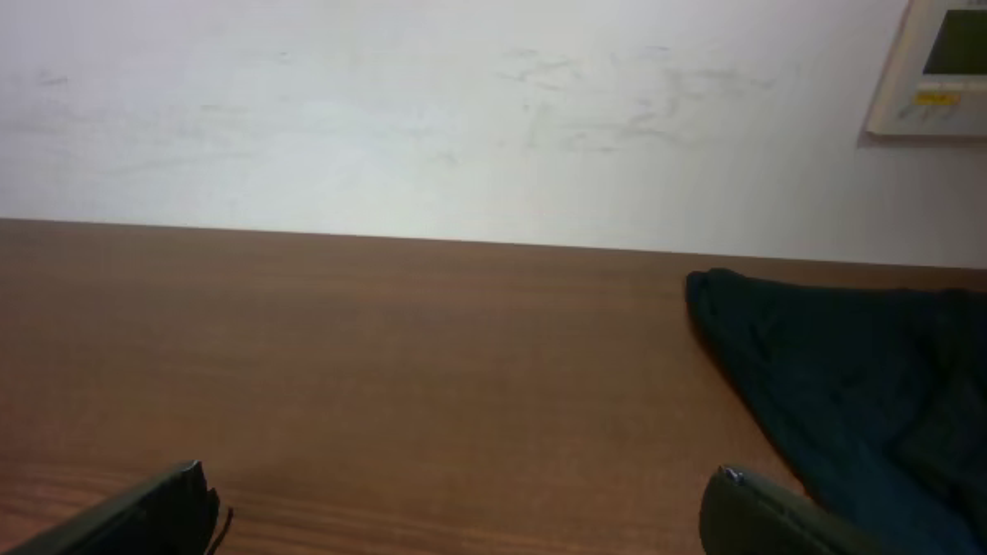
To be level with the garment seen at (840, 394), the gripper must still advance 23.5 centimeters.
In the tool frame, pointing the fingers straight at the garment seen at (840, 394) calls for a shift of 26.5 centimeters to the right and 14.5 centimeters down.
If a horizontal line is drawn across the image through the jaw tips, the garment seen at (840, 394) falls above it.
